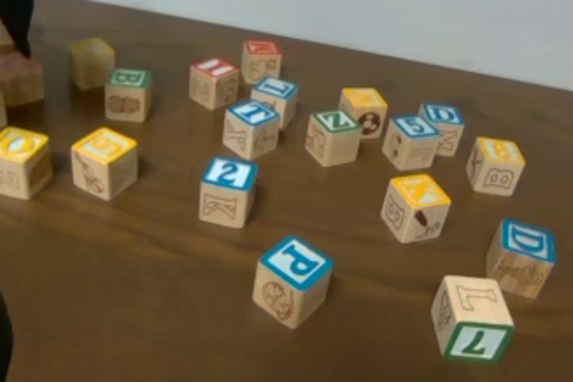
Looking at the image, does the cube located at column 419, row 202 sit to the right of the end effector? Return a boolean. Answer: True
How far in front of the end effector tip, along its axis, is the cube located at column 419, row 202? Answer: Roughly 9.3 in
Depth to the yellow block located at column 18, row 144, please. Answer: Roughly 13.7 in
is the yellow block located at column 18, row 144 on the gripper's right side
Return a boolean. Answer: False
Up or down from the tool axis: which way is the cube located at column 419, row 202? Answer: Down
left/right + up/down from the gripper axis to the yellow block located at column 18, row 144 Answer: 6.7 in to the left / 3.3 in down
